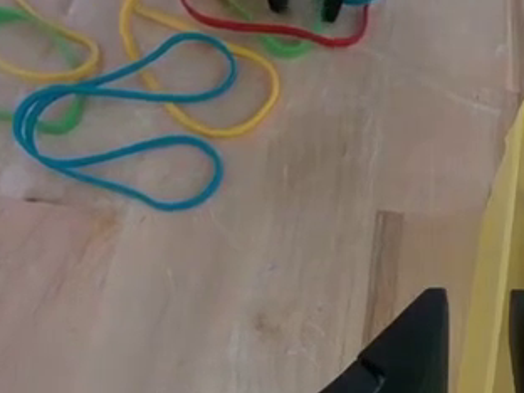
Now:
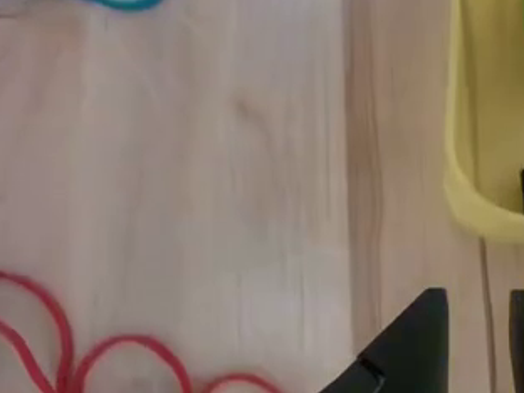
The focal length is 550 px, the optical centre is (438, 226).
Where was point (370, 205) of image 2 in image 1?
out of view
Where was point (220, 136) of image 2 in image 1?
[233, 352]
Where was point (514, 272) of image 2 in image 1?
out of view
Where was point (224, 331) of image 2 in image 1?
out of view
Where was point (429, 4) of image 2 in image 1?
[457, 238]
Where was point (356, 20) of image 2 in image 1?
[386, 247]
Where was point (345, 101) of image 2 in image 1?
[363, 329]
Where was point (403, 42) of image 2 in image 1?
[428, 274]
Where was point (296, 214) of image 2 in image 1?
out of view
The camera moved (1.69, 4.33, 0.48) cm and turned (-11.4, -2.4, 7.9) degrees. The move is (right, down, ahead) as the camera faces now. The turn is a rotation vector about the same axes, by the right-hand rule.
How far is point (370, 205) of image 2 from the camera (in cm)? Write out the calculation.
In image 1: out of view, so can't triangulate
Depth by eye ≈ 18.4 cm
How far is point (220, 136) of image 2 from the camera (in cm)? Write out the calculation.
In image 1: (233, 352)
Lens distortion: small
With the camera's turn undone = (233, 352) rotated by (11.4, 2.4, -7.9) degrees = (275, 264)
Shift in y = 264 - 136 = 128 px
Pixels from centre = 264 - 226 = 38 px
Depth = (focal length * move down - pixels from centre * move ahead) / shift = (550 * 4.33 - 38 * 0.48) / 128 = (2381.5 - 18.24) / 128 = 2363.26 / 128 = 18.5 cm
